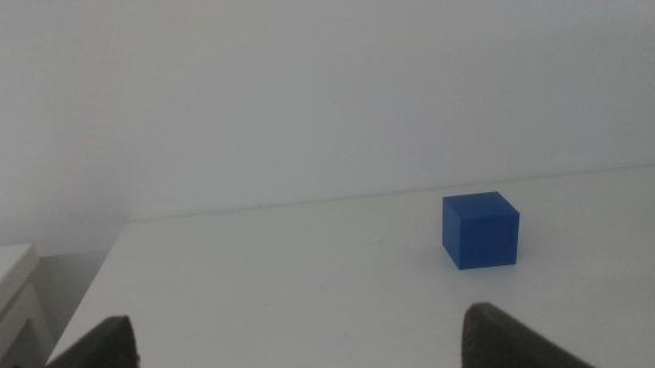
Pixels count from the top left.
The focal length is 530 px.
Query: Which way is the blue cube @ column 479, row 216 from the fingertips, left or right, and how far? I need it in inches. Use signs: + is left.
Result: -6.4
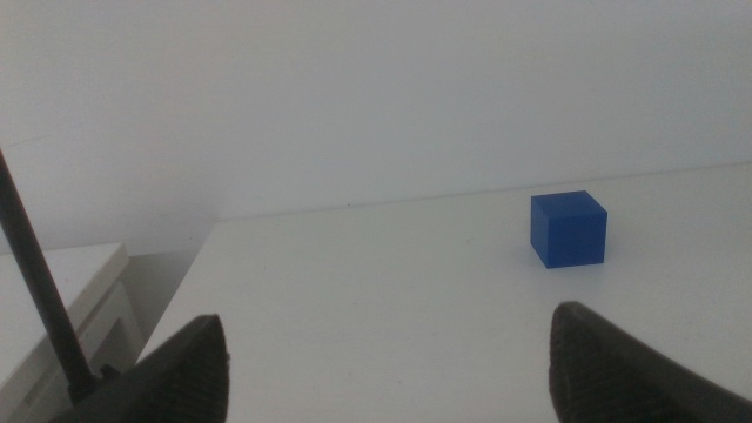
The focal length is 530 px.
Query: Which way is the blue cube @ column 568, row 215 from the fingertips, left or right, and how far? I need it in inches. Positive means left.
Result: -6.4
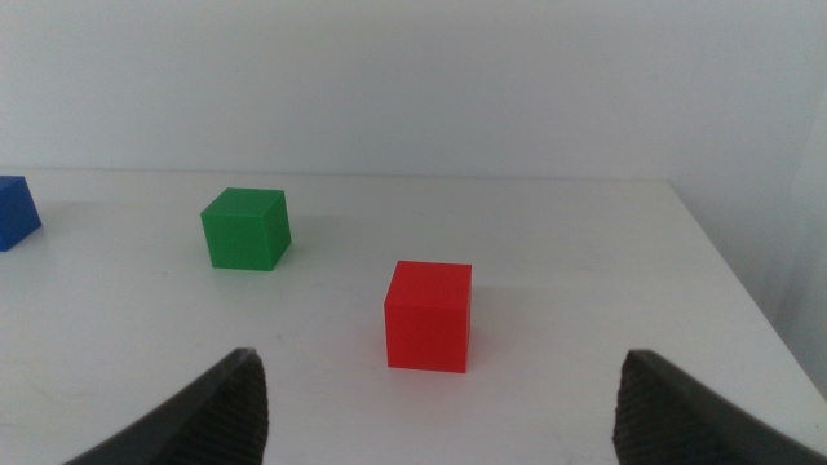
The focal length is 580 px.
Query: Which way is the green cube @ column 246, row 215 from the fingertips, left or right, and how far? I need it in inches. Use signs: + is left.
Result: 5.5
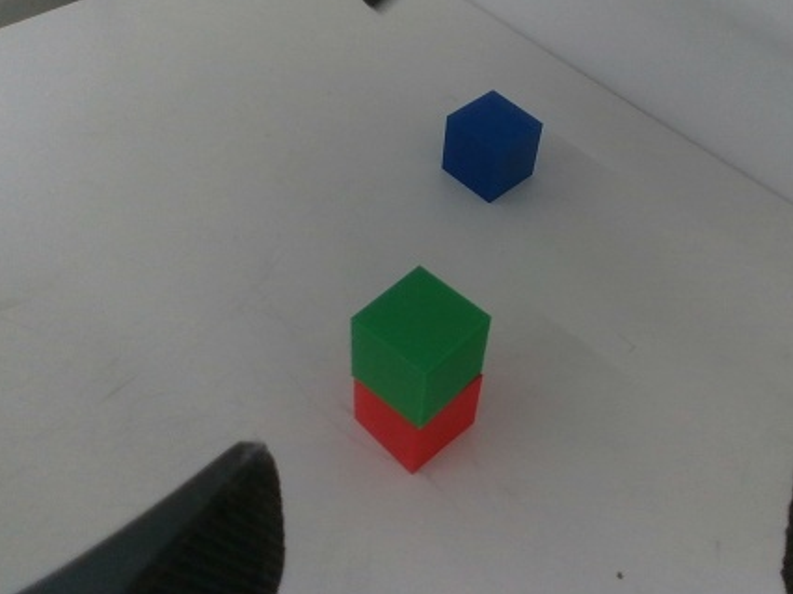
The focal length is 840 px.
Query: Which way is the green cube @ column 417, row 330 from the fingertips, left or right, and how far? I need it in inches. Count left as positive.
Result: 1.8
